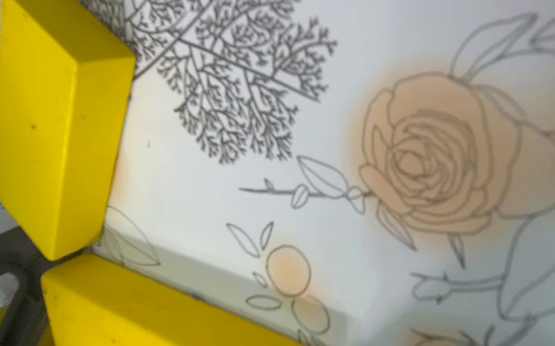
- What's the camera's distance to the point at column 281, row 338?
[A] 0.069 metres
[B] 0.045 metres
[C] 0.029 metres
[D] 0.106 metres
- [D]
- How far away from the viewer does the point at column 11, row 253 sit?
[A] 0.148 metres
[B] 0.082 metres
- [A]
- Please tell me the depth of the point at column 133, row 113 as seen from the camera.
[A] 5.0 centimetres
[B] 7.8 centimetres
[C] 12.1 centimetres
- [C]
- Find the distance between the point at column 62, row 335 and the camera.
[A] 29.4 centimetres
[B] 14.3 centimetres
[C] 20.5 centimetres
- [B]
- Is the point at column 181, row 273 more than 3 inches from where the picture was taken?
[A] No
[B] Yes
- [B]
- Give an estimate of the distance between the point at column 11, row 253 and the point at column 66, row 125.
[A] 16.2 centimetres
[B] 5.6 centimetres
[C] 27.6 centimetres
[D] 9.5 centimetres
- [B]
